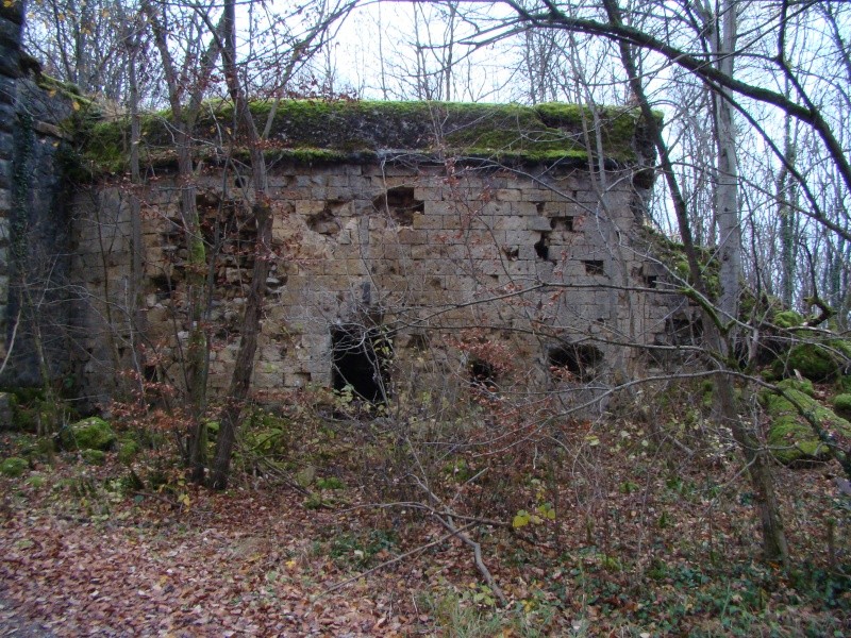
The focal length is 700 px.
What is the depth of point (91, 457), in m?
7.383
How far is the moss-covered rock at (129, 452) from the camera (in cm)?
724.6
